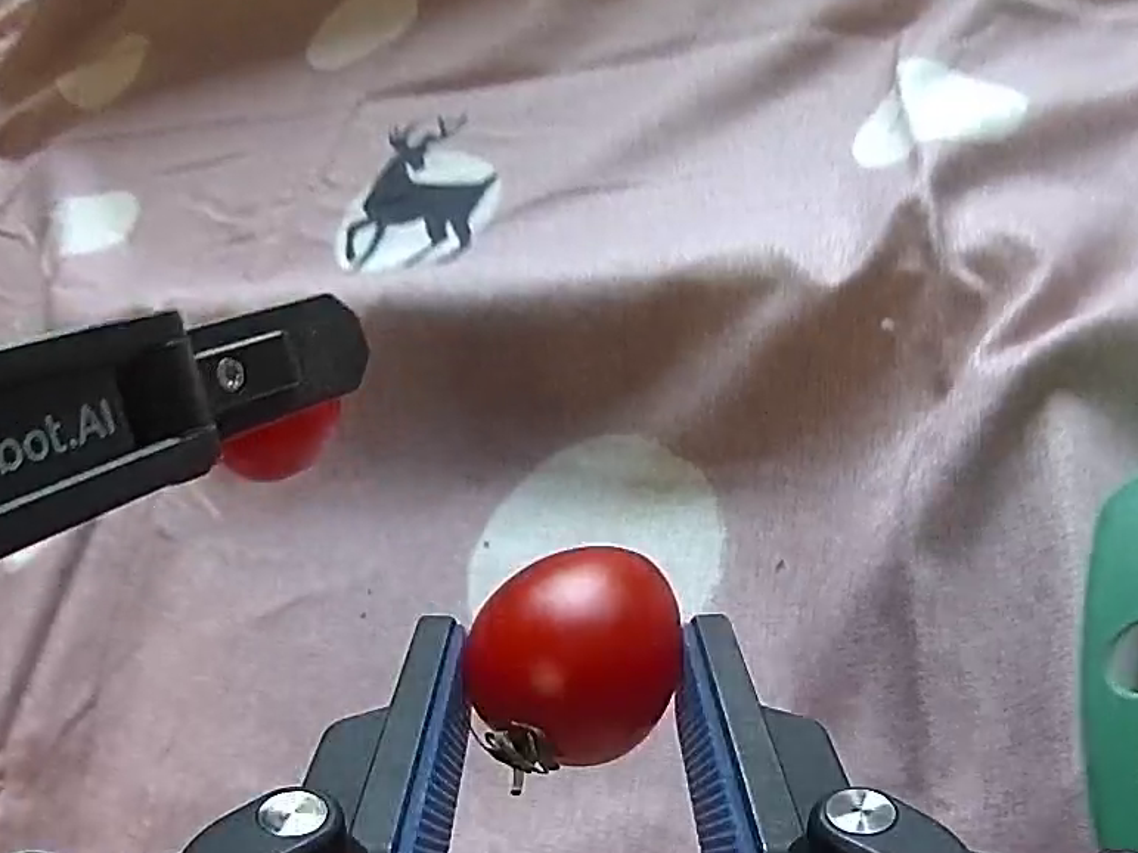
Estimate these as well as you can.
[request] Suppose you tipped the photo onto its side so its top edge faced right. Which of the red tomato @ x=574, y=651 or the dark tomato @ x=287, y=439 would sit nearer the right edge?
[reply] The dark tomato
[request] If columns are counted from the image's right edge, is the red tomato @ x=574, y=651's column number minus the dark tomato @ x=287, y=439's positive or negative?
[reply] Negative
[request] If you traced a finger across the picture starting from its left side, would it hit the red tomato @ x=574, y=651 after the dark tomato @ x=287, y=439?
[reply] Yes
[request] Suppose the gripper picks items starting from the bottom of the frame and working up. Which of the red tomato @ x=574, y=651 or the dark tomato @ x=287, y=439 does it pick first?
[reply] The red tomato
